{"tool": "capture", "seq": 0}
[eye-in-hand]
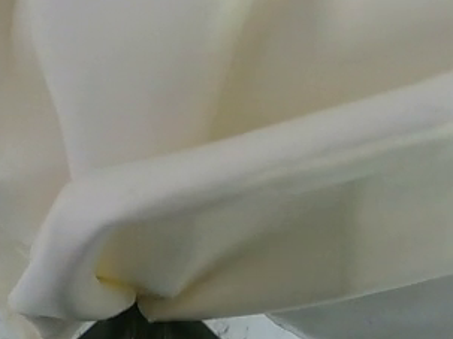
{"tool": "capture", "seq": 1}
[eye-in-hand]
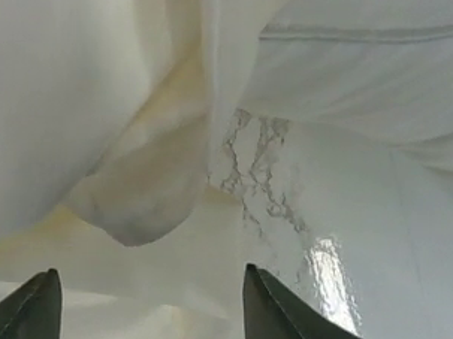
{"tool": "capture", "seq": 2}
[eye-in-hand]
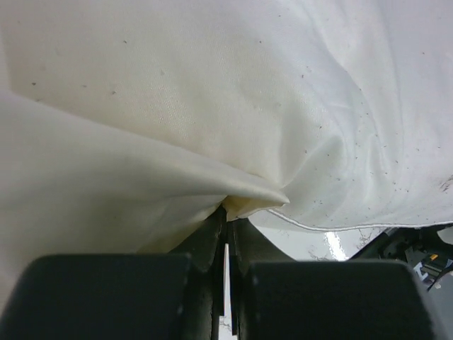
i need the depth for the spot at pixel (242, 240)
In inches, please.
around 3.6 in
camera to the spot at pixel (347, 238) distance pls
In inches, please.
around 15.6 in
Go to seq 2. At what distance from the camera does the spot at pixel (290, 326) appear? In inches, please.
around 1.2 in
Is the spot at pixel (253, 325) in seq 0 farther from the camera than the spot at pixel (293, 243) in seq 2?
nope
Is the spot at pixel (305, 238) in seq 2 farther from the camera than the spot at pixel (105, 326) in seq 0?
yep
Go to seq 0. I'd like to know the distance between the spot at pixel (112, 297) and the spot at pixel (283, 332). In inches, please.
around 4.7 in
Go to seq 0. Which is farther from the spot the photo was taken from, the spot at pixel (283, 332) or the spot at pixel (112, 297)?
the spot at pixel (283, 332)
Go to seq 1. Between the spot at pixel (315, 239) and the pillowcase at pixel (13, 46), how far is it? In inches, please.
around 9.6 in
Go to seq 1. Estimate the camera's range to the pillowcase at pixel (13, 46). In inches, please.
around 5.1 in
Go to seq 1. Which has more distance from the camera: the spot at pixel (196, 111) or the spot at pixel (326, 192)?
the spot at pixel (326, 192)
